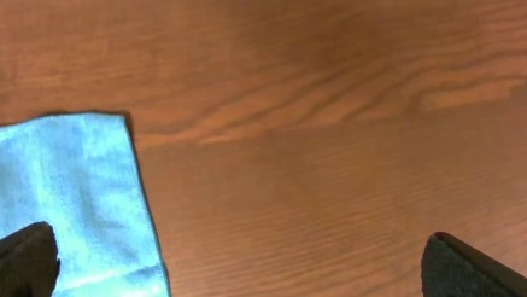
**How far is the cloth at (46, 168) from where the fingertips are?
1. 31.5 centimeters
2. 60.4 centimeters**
1.

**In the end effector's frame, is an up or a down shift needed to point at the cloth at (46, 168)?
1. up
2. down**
2.

